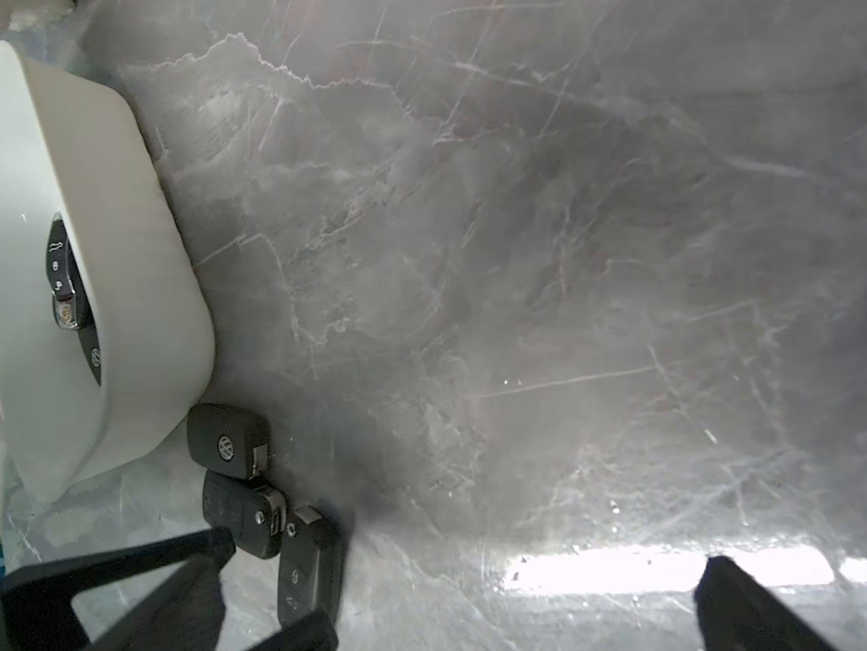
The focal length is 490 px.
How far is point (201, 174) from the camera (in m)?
0.294
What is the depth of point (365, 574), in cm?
23.5
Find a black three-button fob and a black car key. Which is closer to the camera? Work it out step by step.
Black three-button fob: pixel (227, 433), depth: about 26.5 cm
Black car key: pixel (314, 548), depth: about 22.8 cm
Comparison: 22.8 < 26.5
Closer: black car key
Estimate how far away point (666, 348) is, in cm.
15.6
